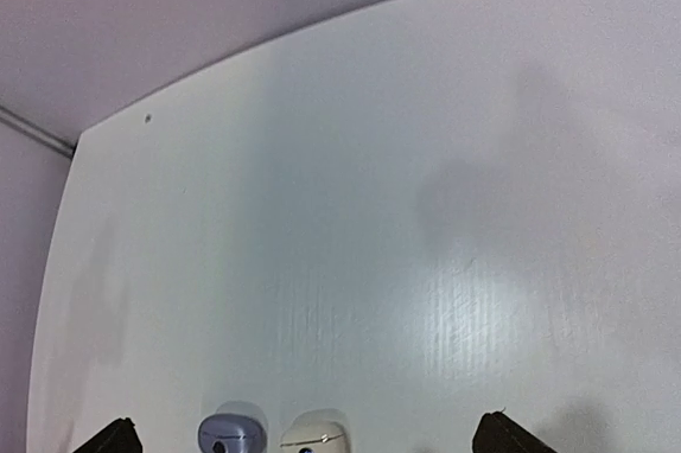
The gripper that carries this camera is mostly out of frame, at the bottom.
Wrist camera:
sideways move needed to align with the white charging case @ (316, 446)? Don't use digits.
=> right one centimetre
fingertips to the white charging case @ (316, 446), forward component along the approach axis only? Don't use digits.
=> thirteen centimetres
